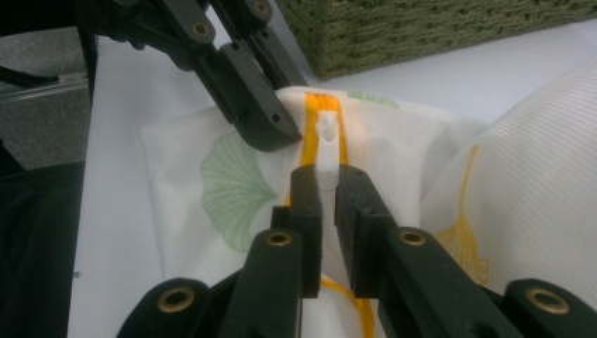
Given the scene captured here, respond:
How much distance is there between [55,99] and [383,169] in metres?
1.383

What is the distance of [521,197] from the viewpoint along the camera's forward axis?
0.294ft

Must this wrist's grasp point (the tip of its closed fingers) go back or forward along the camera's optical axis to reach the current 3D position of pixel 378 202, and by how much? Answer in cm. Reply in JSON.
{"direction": "back", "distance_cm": 3.3}

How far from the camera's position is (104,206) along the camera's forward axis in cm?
17.3

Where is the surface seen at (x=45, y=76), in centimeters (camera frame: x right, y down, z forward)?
(-94.5, -34.6, 113.8)

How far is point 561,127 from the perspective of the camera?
9.1 centimetres

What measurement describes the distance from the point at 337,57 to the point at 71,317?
0.211 meters

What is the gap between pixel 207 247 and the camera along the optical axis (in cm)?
15.4

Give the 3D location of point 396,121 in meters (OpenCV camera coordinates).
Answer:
(0.035, -0.017, 0.109)

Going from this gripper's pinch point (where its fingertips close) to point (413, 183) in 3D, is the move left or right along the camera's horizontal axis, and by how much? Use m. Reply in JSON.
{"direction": "right", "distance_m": 0.032}

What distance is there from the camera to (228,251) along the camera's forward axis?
15.0 cm

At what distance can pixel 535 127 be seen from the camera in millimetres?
98

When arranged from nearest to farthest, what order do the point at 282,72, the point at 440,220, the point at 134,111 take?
the point at 440,220
the point at 282,72
the point at 134,111

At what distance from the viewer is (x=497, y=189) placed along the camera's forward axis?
100 mm

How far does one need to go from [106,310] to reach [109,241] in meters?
0.035

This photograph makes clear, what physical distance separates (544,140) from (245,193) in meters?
0.125

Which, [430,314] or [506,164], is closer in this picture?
[430,314]

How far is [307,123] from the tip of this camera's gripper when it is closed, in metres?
0.024

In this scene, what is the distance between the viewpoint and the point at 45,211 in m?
0.254

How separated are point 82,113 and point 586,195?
4.298ft

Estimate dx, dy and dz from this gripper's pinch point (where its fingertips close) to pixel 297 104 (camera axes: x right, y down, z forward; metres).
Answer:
(-0.009, -0.030, 0.002)

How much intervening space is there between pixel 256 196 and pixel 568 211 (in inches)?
4.78

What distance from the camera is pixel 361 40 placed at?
0.207m

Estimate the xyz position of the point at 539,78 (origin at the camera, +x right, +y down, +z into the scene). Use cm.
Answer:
(18.6, -7.0, 23.3)

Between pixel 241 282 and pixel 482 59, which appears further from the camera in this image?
pixel 482 59

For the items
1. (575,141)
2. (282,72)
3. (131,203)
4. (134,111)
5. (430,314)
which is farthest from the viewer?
(134,111)
